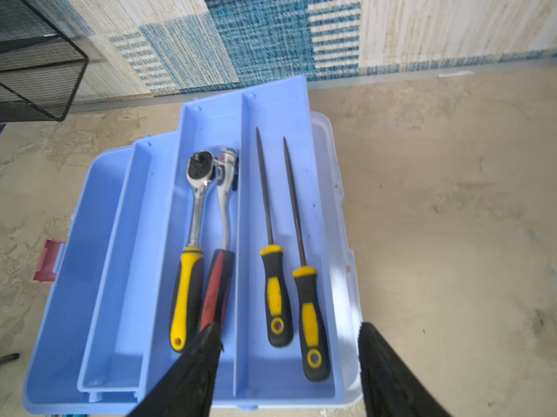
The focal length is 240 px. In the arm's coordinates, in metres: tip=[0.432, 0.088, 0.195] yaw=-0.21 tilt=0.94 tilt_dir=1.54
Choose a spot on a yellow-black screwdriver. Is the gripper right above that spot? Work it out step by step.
Yellow-black screwdriver: pixel (277, 302)
Spot straight below the gripper: (308, 336)
Offset right in the picture ≈ -0.019 m
Offset up in the picture ≈ 0.019 m
Picture right, in the arm's axes = (cos(yaw), sin(yaw)) = (cos(-0.21), sin(-0.21)) = (0.978, -0.208)
Picture up, in the arm's axes = (-sin(yaw), cos(yaw)) = (0.208, 0.978)
Move = offset right · picture right + offset up · picture up = -0.019 · (0.978, -0.208) + 0.019 · (0.208, 0.978) = (-0.015, 0.023) m
Goal = tip + move = (0.432, 0.088) + (-0.015, 0.023) = (0.417, 0.111) m
Distance to move = √((-0.015)² + 0.023²) = 0.027 m
Lined up (within 0.02 m)? 0.027 ≥ 0.02, so no
